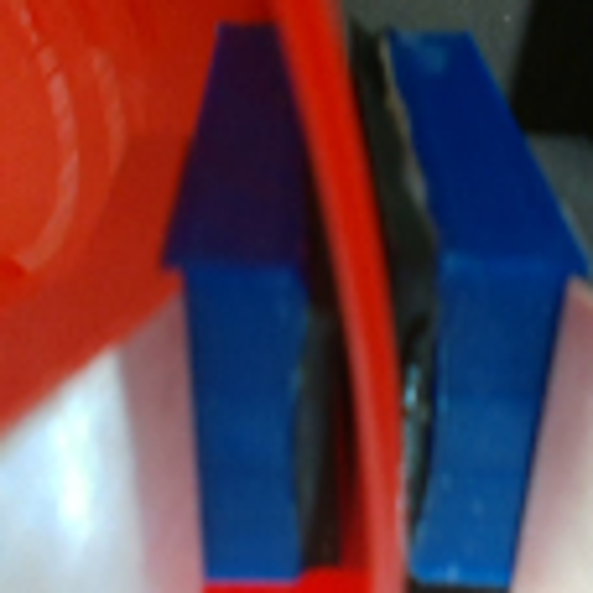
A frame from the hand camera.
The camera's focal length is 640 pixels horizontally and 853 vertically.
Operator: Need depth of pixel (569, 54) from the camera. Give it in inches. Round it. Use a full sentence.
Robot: Looking through the camera, pixel (569, 54) is about 11 inches away.
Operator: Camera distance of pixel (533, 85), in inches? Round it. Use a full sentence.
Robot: Seen from the camera, pixel (533, 85) lies at a depth of 11 inches.
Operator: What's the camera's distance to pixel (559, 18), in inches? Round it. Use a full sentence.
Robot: In this image, the depth of pixel (559, 18) is roughly 11 inches.
